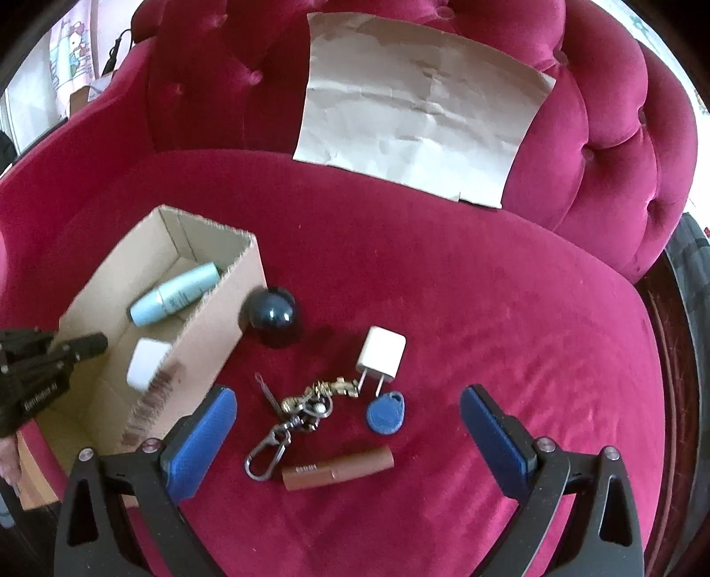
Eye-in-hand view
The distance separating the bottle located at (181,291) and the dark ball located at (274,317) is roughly 4 in.
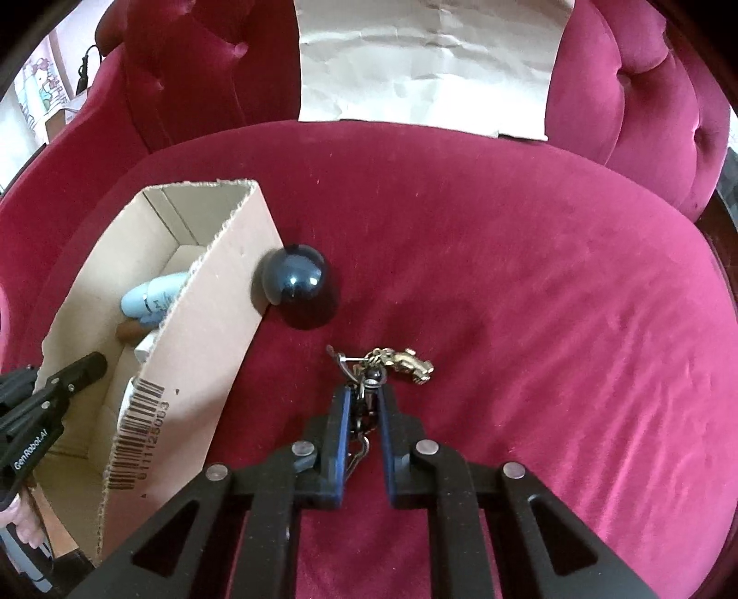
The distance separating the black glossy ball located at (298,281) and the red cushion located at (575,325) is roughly 7 in.
